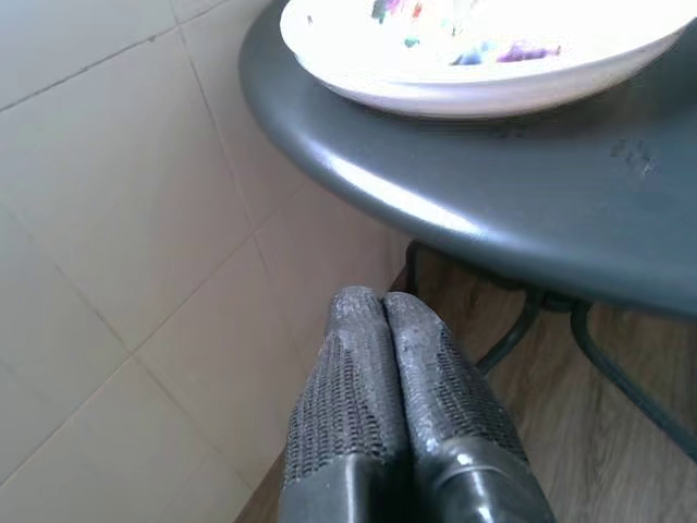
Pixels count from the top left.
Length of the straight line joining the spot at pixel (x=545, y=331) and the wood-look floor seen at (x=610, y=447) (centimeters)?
25.6 centimetres
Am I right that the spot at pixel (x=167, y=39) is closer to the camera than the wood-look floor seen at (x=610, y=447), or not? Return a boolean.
True
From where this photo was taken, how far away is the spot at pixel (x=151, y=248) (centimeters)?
42.2 centimetres
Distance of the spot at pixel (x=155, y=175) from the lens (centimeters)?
40.1 centimetres
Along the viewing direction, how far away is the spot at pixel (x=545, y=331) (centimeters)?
96.2 centimetres
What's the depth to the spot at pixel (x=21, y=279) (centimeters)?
33.0 centimetres
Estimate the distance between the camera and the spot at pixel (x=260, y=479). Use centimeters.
77.5 centimetres
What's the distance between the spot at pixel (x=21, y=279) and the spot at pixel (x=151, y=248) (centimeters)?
11.1 centimetres
